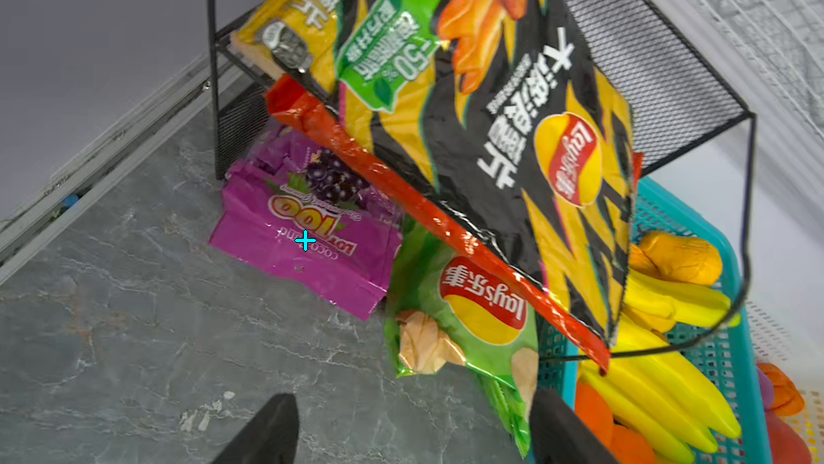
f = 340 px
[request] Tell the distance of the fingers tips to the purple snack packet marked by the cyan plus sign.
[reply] 6.7 inches
